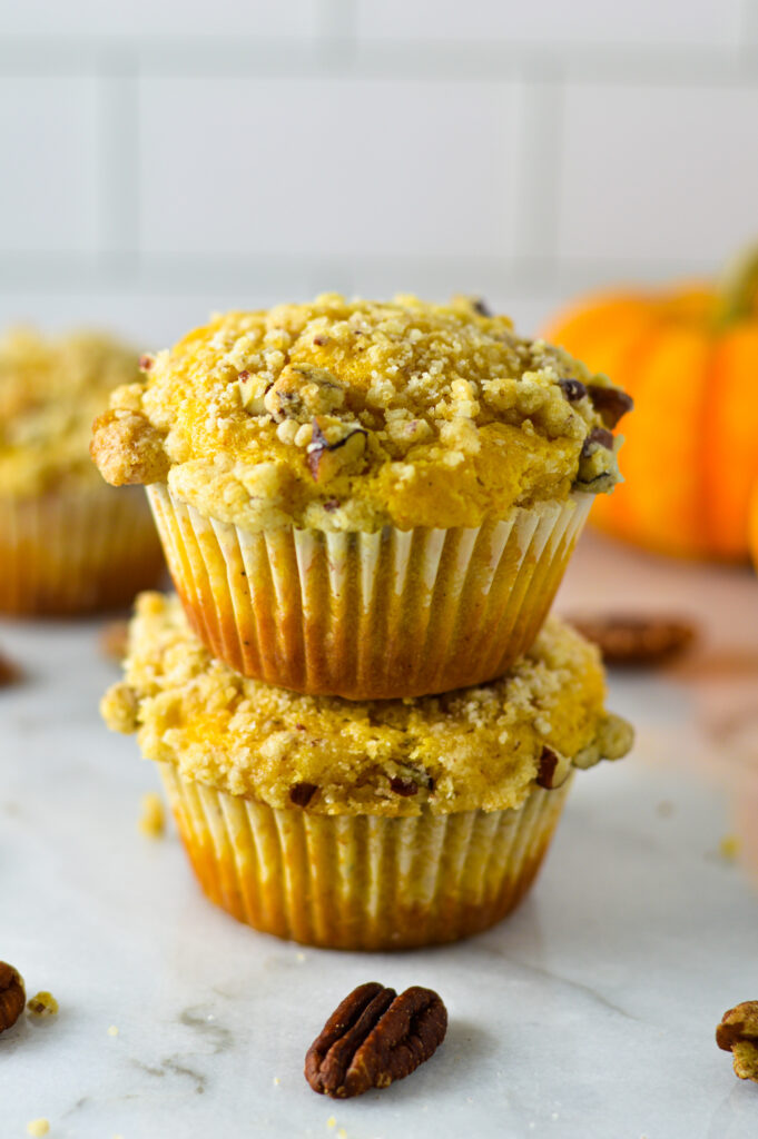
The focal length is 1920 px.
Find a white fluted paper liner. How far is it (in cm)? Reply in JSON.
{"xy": [370, 597], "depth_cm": 29.9}
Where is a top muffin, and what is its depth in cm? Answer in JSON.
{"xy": [362, 417], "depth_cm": 29.5}
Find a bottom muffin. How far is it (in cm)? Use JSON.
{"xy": [363, 785], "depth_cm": 30.3}
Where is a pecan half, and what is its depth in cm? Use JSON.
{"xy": [375, 1039], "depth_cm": 28.6}
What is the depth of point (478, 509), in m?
0.29
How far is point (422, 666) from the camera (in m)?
0.31
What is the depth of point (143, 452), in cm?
30.0
